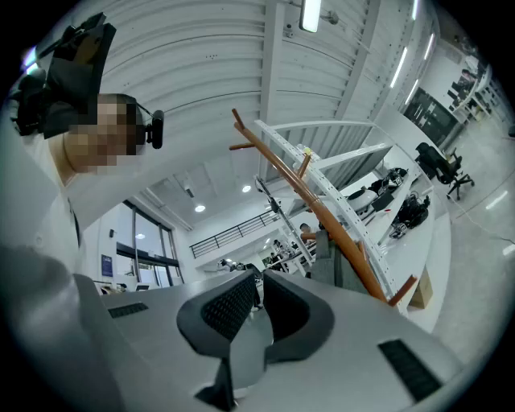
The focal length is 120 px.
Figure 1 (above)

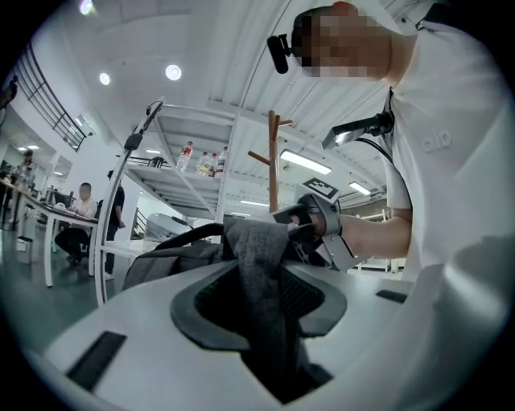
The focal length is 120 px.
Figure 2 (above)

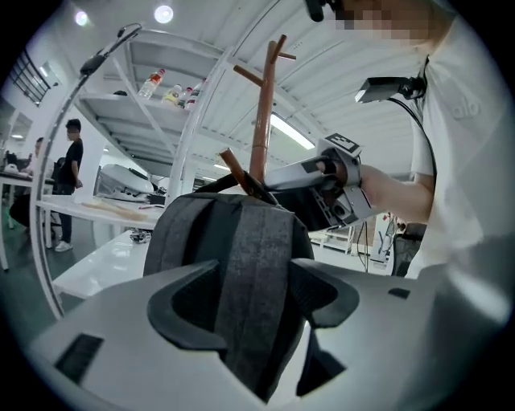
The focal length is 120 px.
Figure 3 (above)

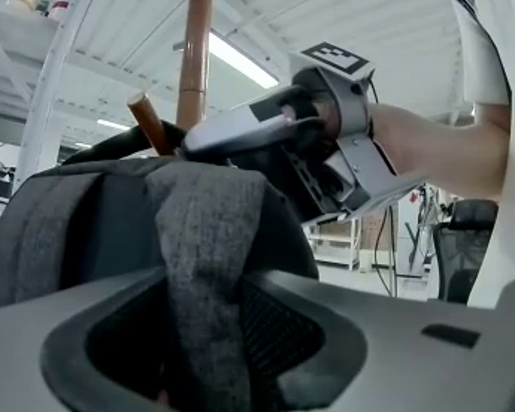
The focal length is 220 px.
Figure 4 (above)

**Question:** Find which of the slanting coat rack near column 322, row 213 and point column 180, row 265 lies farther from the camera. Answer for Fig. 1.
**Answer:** Point column 180, row 265

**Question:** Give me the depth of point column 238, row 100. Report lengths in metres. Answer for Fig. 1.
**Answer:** Approx. 1.25 m

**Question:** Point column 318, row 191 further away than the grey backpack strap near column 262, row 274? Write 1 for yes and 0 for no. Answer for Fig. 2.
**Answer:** 1

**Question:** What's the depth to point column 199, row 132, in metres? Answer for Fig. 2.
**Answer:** Approx. 0.77 m

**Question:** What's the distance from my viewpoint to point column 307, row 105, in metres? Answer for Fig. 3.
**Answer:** Approx. 1.58 m

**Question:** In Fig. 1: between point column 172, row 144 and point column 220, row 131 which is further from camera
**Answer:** Point column 220, row 131

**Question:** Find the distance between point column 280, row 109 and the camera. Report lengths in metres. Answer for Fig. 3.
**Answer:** Approx. 1.76 m

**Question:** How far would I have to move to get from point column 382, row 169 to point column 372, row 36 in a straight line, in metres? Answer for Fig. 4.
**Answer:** Approx. 2.71 m

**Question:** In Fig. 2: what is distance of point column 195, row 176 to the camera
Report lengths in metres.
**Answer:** Approx. 0.58 m

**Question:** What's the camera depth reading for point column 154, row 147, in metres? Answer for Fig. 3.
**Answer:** Approx. 0.69 m

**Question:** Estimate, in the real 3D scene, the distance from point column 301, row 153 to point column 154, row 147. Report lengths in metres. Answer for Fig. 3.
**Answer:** Approx. 3.29 m

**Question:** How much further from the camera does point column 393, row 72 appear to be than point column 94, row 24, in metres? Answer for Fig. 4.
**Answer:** Approx. 1.09 m

